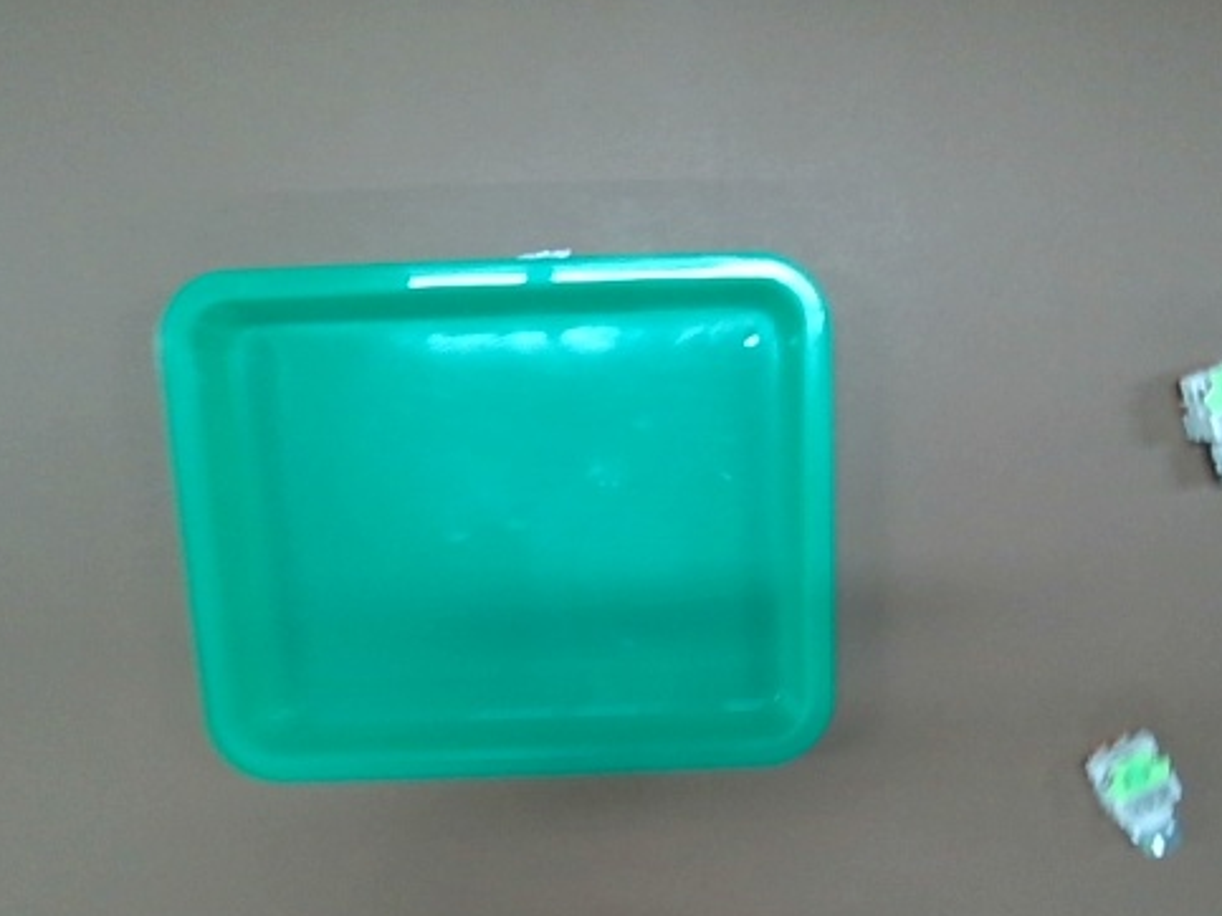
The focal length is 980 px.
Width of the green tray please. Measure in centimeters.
33.6 centimeters.

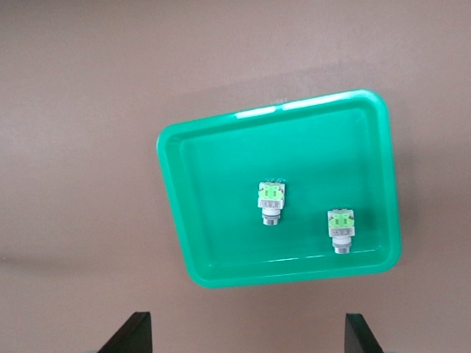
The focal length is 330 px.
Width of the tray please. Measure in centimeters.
33.5 centimeters.

